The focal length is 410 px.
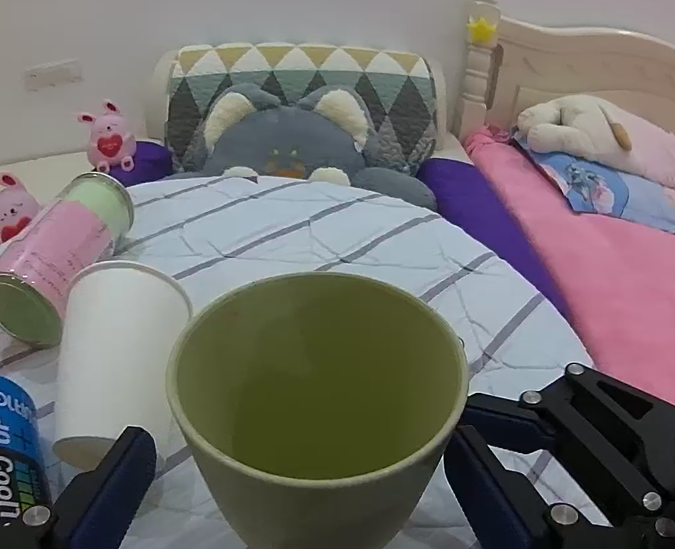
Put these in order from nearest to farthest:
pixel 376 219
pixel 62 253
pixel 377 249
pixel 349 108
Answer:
pixel 62 253, pixel 377 249, pixel 376 219, pixel 349 108

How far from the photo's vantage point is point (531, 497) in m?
0.074

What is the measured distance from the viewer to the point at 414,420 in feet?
0.394

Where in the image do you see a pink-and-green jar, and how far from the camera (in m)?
(56, 262), 0.205 m

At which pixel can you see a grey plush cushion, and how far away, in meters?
[293, 144], 0.816 meters

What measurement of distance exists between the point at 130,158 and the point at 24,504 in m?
0.821

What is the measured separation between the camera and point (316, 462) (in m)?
0.150

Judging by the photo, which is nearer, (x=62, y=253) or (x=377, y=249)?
(x=62, y=253)

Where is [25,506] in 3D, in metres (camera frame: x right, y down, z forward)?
(-0.114, 0.083, 0.098)

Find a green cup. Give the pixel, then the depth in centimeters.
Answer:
(316, 407), 14.5 centimeters

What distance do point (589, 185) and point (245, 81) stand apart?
83.9 cm

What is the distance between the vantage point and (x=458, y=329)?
25.6 centimetres

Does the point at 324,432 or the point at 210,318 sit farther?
the point at 324,432

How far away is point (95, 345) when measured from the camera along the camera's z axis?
14.9 cm

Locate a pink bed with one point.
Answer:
[635, 269]

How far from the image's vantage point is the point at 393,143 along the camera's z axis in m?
0.924

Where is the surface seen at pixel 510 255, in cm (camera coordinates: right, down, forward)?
(27.5, -3.6, 60.4)

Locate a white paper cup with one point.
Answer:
(109, 361)

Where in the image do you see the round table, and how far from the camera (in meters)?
(306, 230), 0.337 meters

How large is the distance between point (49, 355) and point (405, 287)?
0.247 metres

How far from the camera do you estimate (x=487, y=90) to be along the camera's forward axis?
3.349 ft

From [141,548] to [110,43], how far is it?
4.254 ft

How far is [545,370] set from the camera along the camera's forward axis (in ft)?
0.767
